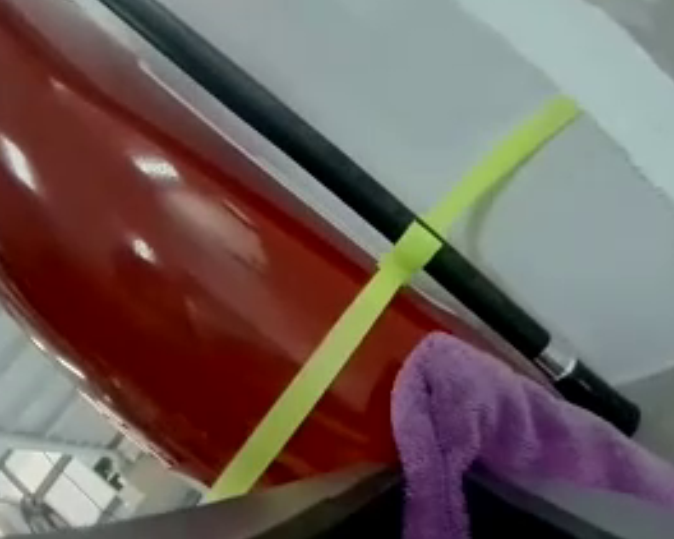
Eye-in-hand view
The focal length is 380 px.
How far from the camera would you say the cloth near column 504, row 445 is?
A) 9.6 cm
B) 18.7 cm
A
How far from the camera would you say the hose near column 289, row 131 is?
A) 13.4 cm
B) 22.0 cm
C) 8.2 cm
A
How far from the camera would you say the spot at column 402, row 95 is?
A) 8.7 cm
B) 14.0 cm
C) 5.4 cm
B
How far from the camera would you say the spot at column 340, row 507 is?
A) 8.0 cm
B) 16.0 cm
A
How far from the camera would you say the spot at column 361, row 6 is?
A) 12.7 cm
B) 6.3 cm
A
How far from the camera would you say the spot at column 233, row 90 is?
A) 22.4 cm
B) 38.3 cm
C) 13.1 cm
C
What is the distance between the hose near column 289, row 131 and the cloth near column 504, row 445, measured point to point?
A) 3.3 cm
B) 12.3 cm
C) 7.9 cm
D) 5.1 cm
B
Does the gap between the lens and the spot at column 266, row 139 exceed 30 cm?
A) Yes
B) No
B
